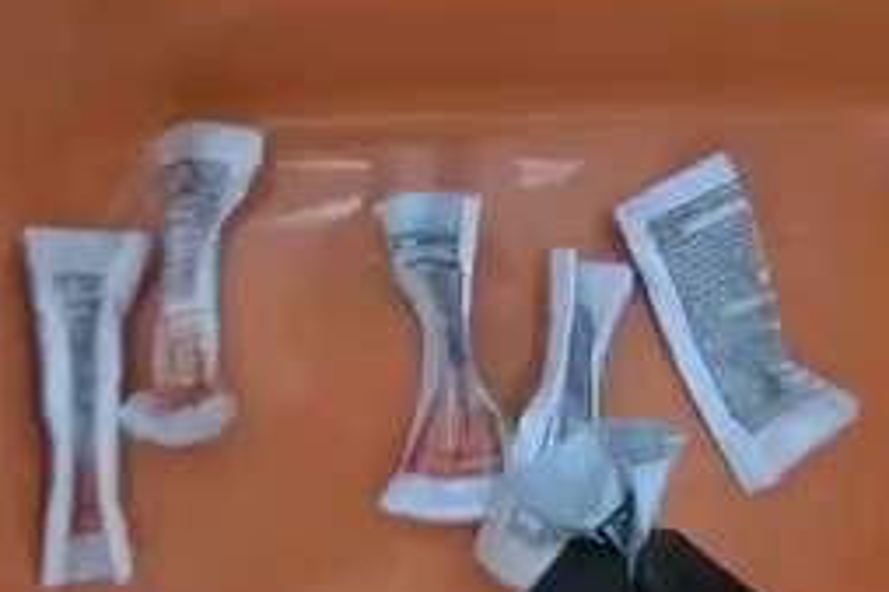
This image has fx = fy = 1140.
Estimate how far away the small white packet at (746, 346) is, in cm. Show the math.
True size ≈ 5.9 cm
Edges: (660, 182), (804, 455)
Size in the image = sqrt((804 - 660)^2 + (455 - 182)^2) = 309 px
Depth = focal length * true size / size in the image = 1140 * 5.9 / 309 = 21.8 cm
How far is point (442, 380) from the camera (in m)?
0.210
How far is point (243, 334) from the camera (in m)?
0.205
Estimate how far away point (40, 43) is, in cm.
16.3
